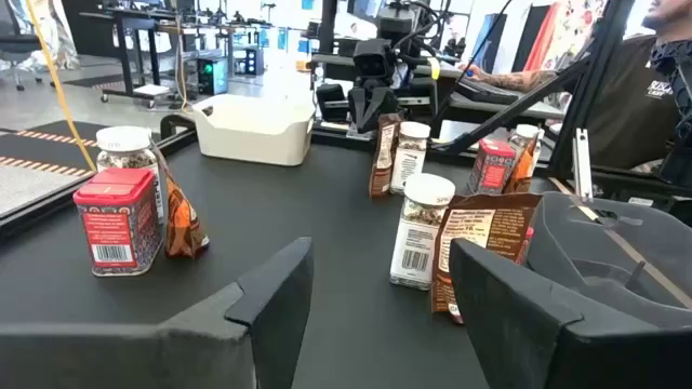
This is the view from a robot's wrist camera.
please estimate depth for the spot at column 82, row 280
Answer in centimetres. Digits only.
30.6
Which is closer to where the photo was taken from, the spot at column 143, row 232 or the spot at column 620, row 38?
spot at column 143, row 232
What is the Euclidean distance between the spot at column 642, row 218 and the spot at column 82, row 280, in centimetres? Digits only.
57.4
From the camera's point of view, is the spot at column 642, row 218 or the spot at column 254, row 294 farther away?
spot at column 642, row 218
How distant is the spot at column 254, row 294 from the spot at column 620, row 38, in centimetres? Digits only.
78.2
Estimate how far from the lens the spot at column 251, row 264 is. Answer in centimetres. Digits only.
35.4
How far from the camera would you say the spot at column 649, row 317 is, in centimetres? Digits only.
26.3
